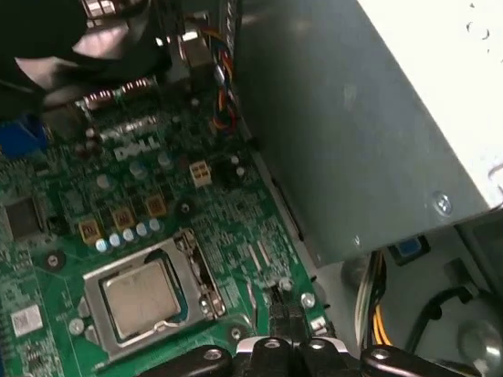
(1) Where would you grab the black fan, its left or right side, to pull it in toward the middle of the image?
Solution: right
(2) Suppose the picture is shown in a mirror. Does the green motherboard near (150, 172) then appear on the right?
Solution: yes
